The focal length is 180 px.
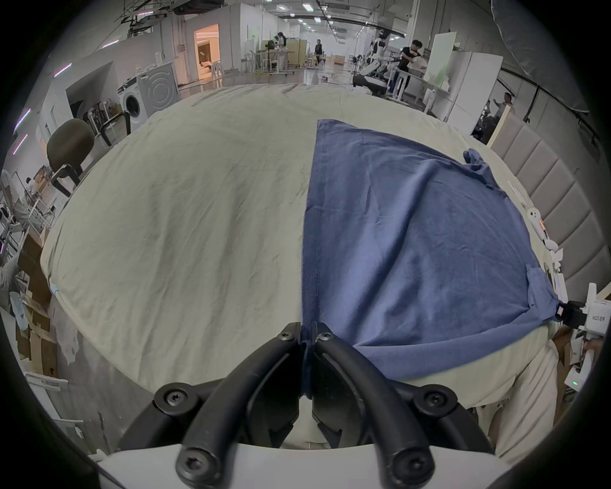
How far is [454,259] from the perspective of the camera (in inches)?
7.77

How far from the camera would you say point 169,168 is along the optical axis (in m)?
0.257

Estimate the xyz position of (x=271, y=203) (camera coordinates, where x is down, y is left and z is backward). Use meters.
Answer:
(-0.052, 0.043, -0.219)

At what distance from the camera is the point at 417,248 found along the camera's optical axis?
0.201 meters

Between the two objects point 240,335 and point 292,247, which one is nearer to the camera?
point 240,335

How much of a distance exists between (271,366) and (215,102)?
2.616 ft

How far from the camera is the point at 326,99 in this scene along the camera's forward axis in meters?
0.514

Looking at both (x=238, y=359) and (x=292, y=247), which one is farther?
(x=292, y=247)

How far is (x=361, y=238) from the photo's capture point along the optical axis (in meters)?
0.202

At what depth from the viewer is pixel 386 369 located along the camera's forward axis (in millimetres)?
118

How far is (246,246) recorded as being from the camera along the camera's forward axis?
18.6 centimetres

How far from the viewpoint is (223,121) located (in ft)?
1.209

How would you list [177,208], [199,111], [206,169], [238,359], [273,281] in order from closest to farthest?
[238,359]
[273,281]
[177,208]
[206,169]
[199,111]

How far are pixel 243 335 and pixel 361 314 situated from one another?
0.109m

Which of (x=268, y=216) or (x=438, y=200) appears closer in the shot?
(x=268, y=216)

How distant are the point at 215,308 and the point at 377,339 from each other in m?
0.150

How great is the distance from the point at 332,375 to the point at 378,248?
0.157 metres

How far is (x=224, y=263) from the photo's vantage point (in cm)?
17.4

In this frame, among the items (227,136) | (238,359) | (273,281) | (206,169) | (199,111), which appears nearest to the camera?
(238,359)

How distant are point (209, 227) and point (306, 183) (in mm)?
140

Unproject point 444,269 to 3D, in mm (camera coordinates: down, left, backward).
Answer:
(31, -178, -187)

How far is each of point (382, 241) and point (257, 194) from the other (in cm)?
16.8

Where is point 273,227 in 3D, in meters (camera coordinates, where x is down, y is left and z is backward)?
(-0.020, 0.036, -0.201)
